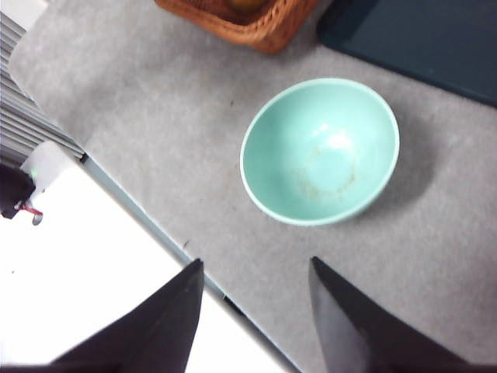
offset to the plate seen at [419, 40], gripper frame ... right 15 cm, up 8 cm and forward 23 cm
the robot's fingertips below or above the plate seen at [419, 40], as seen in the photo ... below
